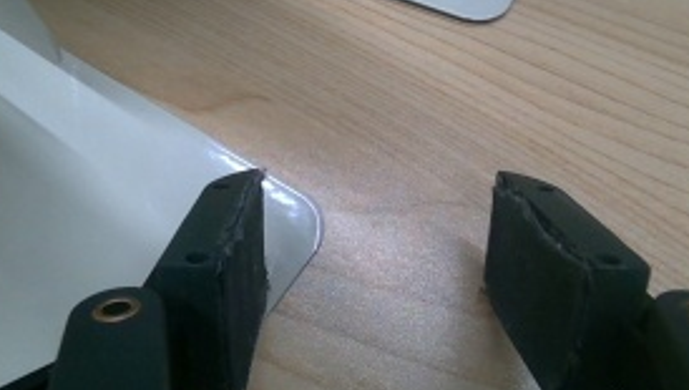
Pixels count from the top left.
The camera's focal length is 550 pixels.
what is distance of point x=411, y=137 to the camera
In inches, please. 5.0
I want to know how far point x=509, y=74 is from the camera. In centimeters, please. 13.7
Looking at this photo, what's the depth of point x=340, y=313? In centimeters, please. 10.7
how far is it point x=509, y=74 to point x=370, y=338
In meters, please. 0.075
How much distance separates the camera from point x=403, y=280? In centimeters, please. 11.0
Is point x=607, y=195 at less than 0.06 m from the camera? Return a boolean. False
